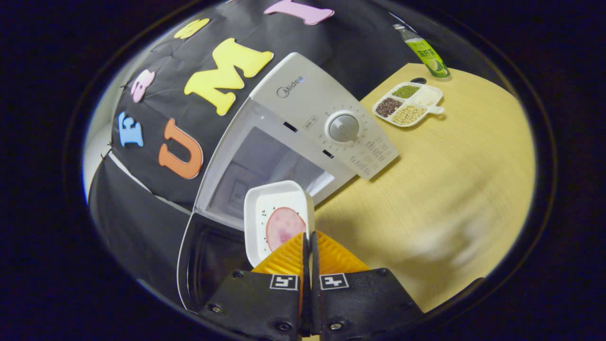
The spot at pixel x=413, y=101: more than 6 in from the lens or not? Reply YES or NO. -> YES
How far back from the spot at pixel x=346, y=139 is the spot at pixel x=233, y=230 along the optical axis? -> 5 in
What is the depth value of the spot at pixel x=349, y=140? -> 8 in
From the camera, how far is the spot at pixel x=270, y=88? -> 5 in
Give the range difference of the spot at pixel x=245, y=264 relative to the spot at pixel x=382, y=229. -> 4 in
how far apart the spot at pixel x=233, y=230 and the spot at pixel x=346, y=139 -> 13 in
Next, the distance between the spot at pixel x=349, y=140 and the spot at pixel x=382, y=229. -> 6 in
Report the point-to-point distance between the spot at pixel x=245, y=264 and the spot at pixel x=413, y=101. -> 23 in
